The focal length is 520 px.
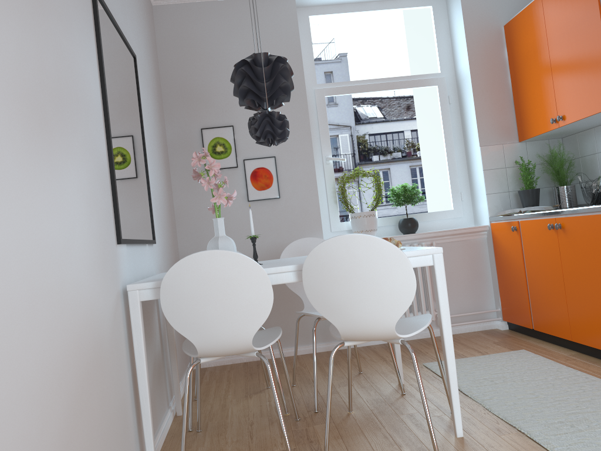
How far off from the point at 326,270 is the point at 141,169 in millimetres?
1242

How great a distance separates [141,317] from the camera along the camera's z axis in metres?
2.03

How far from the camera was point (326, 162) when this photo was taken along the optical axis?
4.17 m

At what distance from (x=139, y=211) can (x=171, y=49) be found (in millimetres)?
1902

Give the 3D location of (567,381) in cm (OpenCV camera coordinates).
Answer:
(141, 81, 260)

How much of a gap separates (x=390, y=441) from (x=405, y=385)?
2.50 feet

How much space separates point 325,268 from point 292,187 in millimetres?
2059

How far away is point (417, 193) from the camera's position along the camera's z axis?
13.0 feet

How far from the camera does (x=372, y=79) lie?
4256mm

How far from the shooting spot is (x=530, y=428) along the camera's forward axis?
6.88 feet

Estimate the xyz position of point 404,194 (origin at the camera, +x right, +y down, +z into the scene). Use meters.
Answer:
(0.93, -0.20, 4.02)

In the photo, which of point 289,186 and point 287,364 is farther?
point 289,186

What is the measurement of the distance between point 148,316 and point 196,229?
1462mm

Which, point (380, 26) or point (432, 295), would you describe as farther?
point (380, 26)

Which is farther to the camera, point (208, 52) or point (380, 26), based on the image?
point (380, 26)

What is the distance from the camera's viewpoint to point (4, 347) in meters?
1.05

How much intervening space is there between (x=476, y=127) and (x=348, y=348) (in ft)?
7.71

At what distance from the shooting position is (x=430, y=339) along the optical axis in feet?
12.9

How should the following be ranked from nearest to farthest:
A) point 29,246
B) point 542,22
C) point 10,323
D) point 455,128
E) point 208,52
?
point 10,323 → point 29,246 → point 542,22 → point 208,52 → point 455,128

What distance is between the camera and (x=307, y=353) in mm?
3913

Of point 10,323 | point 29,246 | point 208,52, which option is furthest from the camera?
point 208,52

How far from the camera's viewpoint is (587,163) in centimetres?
381

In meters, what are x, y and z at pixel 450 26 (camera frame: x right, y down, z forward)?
(1.37, -1.60, 4.30)
